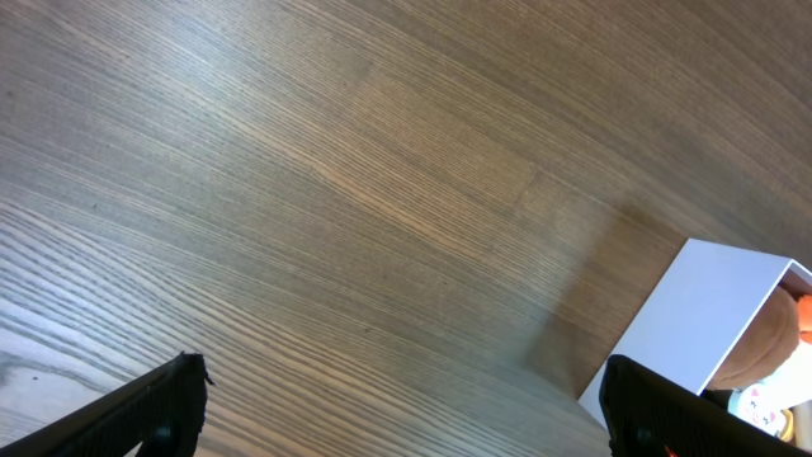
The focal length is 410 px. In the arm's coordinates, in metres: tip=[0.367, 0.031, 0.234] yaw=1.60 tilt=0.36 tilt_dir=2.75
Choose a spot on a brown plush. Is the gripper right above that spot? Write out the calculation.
Brown plush: pixel (765, 347)
Where the gripper would land: (358, 232)
Error right in the image ≈ 0.304 m
Error up in the image ≈ -0.080 m
Image right, in the arm's axes = (cos(yaw), sin(yaw)) = (cos(1.60), sin(1.60)) = (-0.029, 1.000)
Image up, in the arm's axes = (-sin(yaw), cos(yaw)) = (-1.000, -0.029)
Move = error right × image right + error up × image up = 0.304 × (-0.029, 1.000) + (-0.080) × (-1.000, -0.029) = (0.071, 0.306) m
New position = tip + move = (0.367, 0.031) + (0.071, 0.306) = (0.438, 0.337) m
Distance to move = √(0.071² + 0.306²) = 0.314 m
Lined up (within 0.02 m)? 0.314 ≥ 0.02, so no
